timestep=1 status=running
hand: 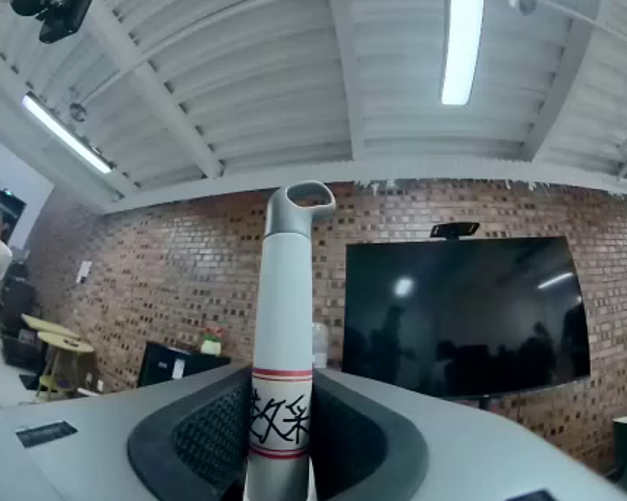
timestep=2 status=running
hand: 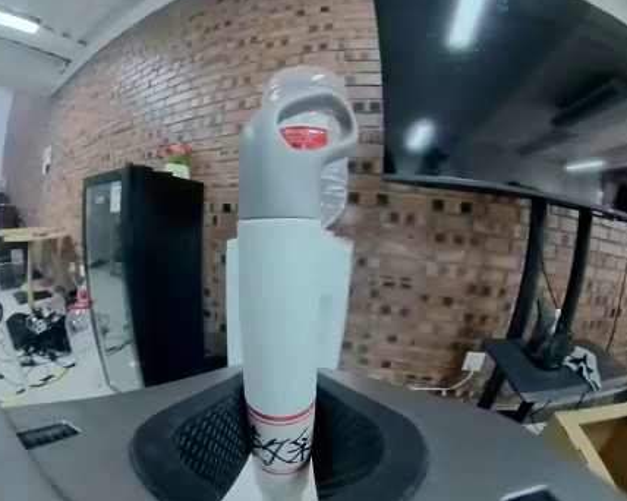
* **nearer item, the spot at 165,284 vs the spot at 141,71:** the spot at 165,284
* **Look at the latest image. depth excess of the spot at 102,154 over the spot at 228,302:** 0.6 m
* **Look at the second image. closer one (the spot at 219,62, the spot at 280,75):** the spot at 280,75
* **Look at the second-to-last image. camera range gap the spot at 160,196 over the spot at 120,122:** 0.7 m
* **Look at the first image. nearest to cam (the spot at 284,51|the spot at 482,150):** the spot at 284,51
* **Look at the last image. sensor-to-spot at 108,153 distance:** 1.1 m
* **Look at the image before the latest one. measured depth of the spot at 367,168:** 1.9 m
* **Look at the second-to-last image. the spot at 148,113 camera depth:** 1.7 m
